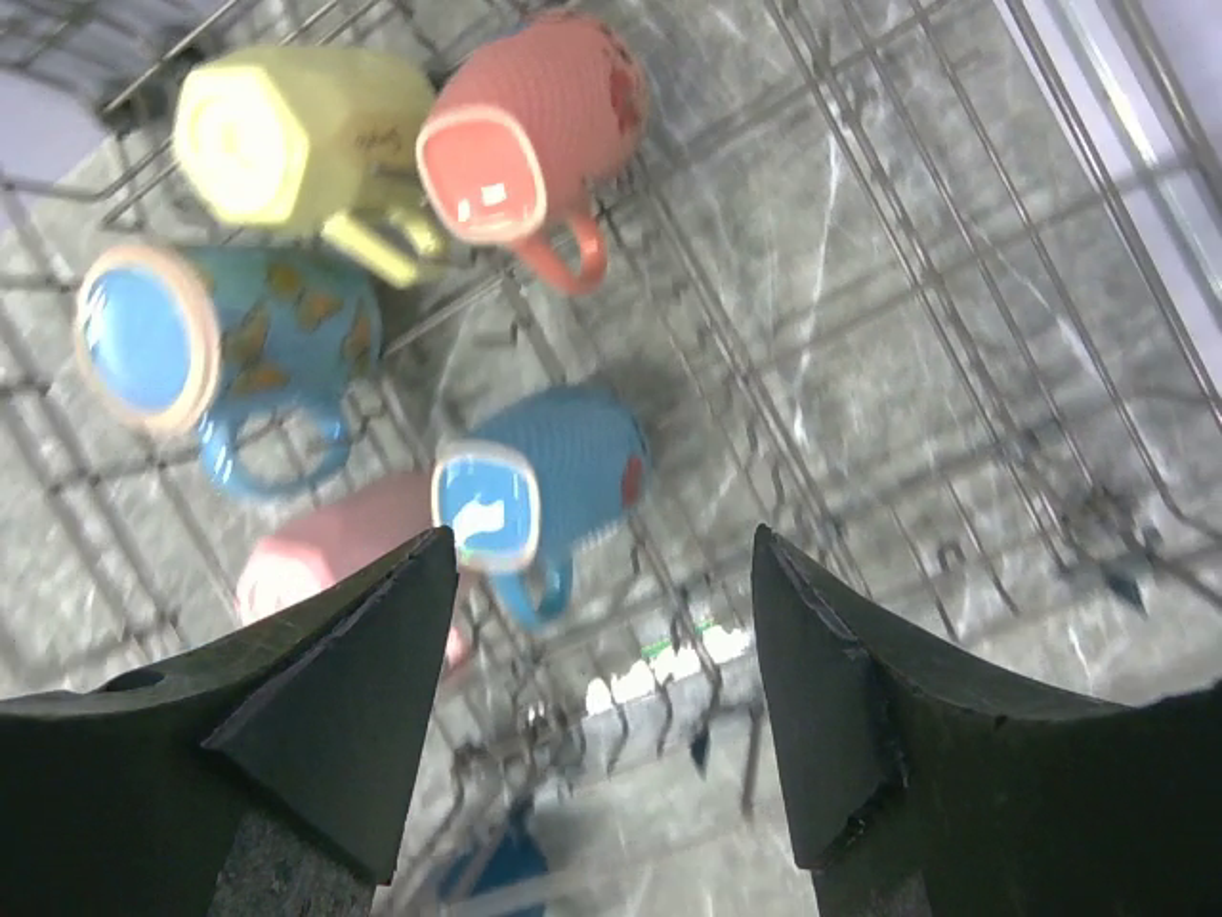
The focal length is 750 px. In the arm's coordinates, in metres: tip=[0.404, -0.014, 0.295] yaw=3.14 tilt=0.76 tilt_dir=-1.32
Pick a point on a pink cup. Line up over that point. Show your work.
Pink cup: pixel (337, 539)
Going straight down, the gripper lands at: (743, 416)
Offset right in the picture ~ -0.166 m
Offset up in the picture ~ -0.045 m
Picture right, in the arm's axes = (cos(yaw), sin(yaw)) = (cos(3.14), sin(3.14)) = (-1.000, 0.002)
Picture up, in the arm's axes = (-sin(yaw), cos(yaw)) = (-0.002, -1.000)
Move = offset right * picture right + offset up * picture up = -0.166 * (-1.000, 0.002) + (-0.045) * (-0.002, -1.000) = (0.166, 0.045) m
New position = tip + move = (0.404, -0.014) + (0.166, 0.045) = (0.570, 0.031) m
Distance to move = sqrt(0.166**2 + 0.045**2) = 0.172 m
Lined up before the move (within 0.02 m)? 0.172 >= 0.02, so no
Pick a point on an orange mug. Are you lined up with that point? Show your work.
Orange mug: pixel (537, 119)
Going straight down, the gripper lands at: (743, 416)
Offset right in the picture ~ -0.062 m
Offset up in the picture ~ 0.123 m
Picture right, in the arm's axes = (cos(yaw), sin(yaw)) = (cos(3.14), sin(3.14)) = (-1.000, 0.002)
Picture up, in the arm's axes = (-sin(yaw), cos(yaw)) = (-0.002, -1.000)
Move = offset right * picture right + offset up * picture up = -0.062 * (-1.000, 0.002) + 0.123 * (-0.002, -1.000) = (0.062, -0.123) m
New position = tip + move = (0.404, -0.014) + (0.062, -0.123) = (0.466, -0.137) m
Distance to move = sqrt(0.062**2 + (-0.123)**2) = 0.138 m
Lined up (within 0.02 m)? 0.138 >= 0.02, so no
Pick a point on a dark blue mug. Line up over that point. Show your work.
Dark blue mug: pixel (548, 472)
Going straight down, the gripper lands at: (743, 416)
Offset right in the picture ~ -0.064 m
Offset up in the picture ~ -0.011 m
Picture right, in the arm's axes = (cos(yaw), sin(yaw)) = (cos(3.14), sin(3.14)) = (-1.000, 0.002)
Picture up, in the arm's axes = (-sin(yaw), cos(yaw)) = (-0.002, -1.000)
Move = offset right * picture right + offset up * picture up = -0.064 * (-1.000, 0.002) + (-0.011) * (-0.002, -1.000) = (0.064, 0.011) m
New position = tip + move = (0.404, -0.014) + (0.064, 0.011) = (0.468, -0.003) m
Distance to move = sqrt(0.064**2 + 0.011**2) = 0.065 m
Lined up before the move (within 0.02 m)? 0.065 >= 0.02, so no
